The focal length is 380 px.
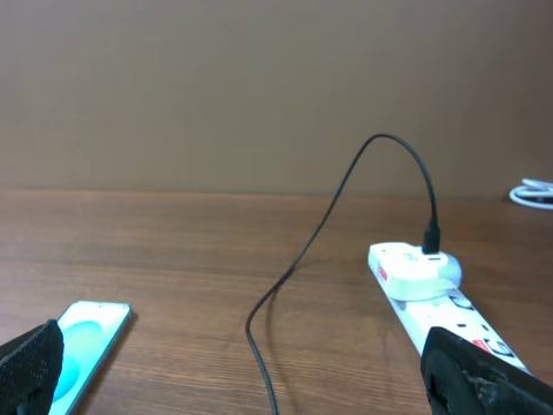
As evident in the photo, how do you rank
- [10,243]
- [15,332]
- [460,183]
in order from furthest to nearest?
[460,183], [10,243], [15,332]

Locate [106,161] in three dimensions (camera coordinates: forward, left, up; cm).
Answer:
(64.3, 30.5, 8.2)

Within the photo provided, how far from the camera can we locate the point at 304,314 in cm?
37.6

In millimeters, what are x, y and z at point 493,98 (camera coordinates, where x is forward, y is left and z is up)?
(560, -309, 156)

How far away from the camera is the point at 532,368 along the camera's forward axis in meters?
0.323

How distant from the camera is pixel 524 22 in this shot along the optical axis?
0.514 m

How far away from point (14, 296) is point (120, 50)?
1.263 ft

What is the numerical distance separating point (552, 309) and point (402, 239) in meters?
0.169

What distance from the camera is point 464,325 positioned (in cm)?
33.0

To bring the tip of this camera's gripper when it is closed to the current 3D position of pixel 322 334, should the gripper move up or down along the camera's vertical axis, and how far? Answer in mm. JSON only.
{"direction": "down", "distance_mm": 84}

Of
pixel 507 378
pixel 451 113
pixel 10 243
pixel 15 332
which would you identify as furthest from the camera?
pixel 451 113

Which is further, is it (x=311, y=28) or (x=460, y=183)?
(x=460, y=183)

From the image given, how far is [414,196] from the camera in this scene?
2.085 feet

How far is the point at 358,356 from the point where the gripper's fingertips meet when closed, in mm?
265

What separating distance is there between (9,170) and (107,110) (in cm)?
25.1

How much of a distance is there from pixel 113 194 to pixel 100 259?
220mm

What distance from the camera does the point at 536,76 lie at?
1.783ft

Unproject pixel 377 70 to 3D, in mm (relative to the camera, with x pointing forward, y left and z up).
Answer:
(550, -143, 196)

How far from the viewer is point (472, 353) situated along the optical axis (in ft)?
0.263

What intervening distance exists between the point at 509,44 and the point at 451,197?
22.9cm

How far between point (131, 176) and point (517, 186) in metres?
0.639

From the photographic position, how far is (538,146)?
58.8 cm

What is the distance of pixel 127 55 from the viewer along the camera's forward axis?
55.9 centimetres

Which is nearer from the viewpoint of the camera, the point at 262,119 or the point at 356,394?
the point at 356,394

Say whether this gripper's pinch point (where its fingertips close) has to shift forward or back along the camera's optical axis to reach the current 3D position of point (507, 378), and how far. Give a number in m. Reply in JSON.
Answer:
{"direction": "back", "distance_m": 0.024}

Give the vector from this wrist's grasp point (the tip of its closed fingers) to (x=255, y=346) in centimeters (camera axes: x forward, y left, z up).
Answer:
(24.1, 1.1, -9.0)
